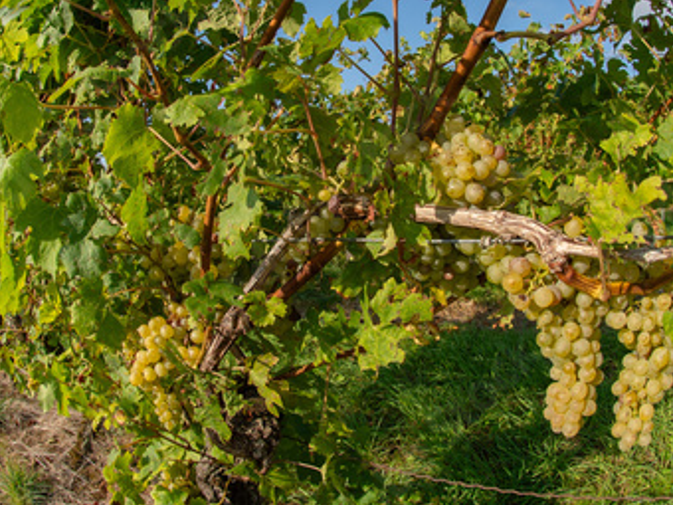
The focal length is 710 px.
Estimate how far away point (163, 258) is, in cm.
114.7
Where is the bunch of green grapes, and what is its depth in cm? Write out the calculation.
Pixel: (569, 349)
Opposite edges: (573, 264), (575, 434)
Size in pixels = sqrt((575 - 573)^2 + (434 - 264)^2) = 170 px
Real size: about 22.5 cm
Distance = focal length * real size / size in pixels = 710 * 22.5 / 170 = 94.0 cm
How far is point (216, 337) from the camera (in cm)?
107.9
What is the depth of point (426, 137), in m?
0.955
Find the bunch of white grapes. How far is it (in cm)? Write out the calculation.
Pixel: (642, 367)
Opposite edges: (630, 448), (648, 298)
Size in pixels = sqrt((648 - 630)^2 + (448 - 298)^2) = 151 px
Real size: about 20.0 cm
Distance = focal length * real size / size in pixels = 710 * 20.0 / 151 = 94.0 cm
